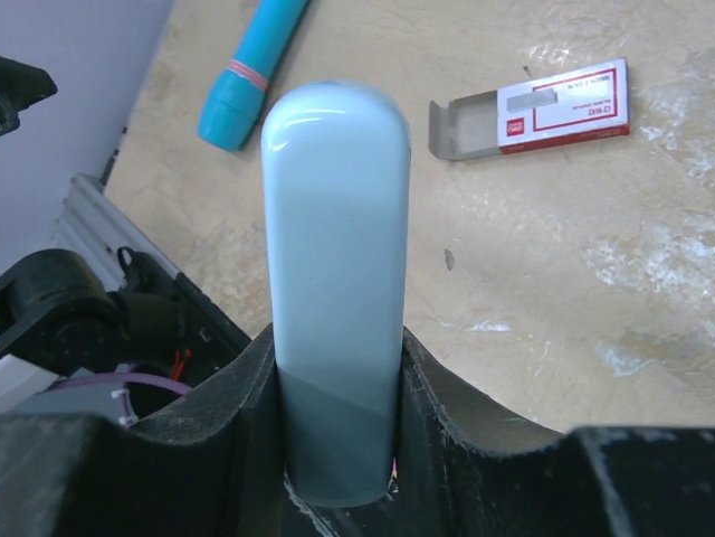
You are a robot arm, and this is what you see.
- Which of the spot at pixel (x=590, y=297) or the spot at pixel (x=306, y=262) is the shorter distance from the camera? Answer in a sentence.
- In this photo, of the spot at pixel (x=590, y=297) and the spot at pixel (x=306, y=262), the one closer to the camera is the spot at pixel (x=306, y=262).
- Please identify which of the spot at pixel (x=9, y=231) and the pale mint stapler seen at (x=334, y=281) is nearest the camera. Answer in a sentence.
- Depth-wise, of the spot at pixel (x=9, y=231) and the pale mint stapler seen at (x=334, y=281), the nearer is the pale mint stapler seen at (x=334, y=281).
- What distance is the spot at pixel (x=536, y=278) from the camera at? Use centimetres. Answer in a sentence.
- Judging by eye, the spot at pixel (x=536, y=278) is 28.1 cm from the camera.
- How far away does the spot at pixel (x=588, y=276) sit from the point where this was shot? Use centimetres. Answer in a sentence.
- The distance between the lens and the spot at pixel (x=588, y=276) is 26.6 cm.
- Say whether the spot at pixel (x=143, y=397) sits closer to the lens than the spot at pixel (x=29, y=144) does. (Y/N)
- Y.
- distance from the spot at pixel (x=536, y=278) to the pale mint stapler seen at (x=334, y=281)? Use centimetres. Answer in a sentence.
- The straight-line distance between the spot at pixel (x=536, y=278) and the pale mint stapler seen at (x=334, y=281) is 21.6 cm.
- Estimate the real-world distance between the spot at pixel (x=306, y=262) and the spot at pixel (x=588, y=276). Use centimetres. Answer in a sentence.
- Taking depth into account, the spot at pixel (x=306, y=262) and the spot at pixel (x=588, y=276) are 22.0 cm apart.
